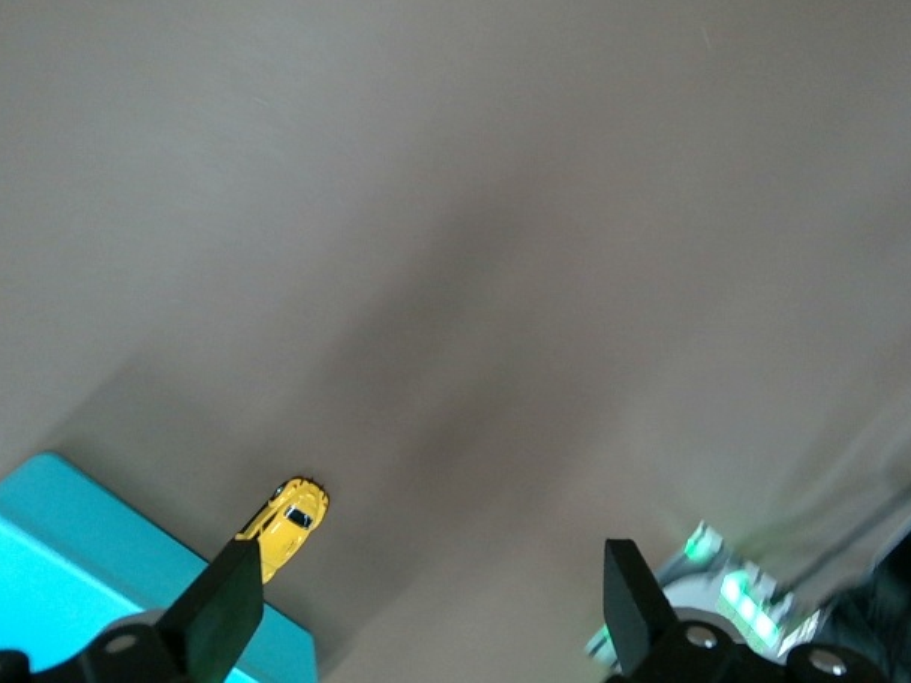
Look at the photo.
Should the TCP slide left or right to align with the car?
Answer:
left
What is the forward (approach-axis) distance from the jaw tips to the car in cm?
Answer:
about 32.3 cm
